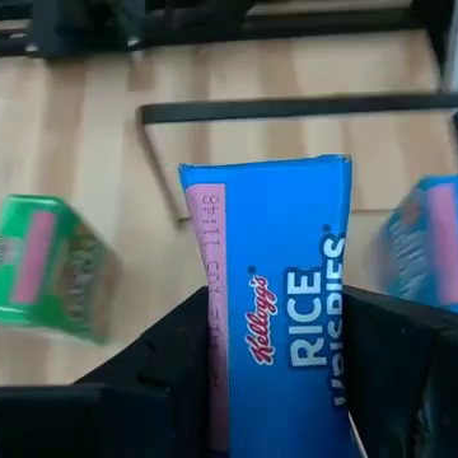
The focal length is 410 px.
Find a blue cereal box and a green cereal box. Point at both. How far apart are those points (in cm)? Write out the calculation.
Blue cereal box: at (451, 266), depth ~ 17.8 cm
Green cereal box: at (43, 286), depth ~ 23.5 cm
Offset in the image plane ~ 20.3 cm
Depth offset = 23.5 - 17.8 = 5.7 cm
Straight-line distance = sqrt(offset in the image plane**2 + depth offset**2) = sqrt(20.3**2 + 5.7**2) = 21.1 cm
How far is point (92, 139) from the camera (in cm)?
41.4
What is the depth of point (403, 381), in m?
0.063
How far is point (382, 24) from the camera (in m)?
0.452
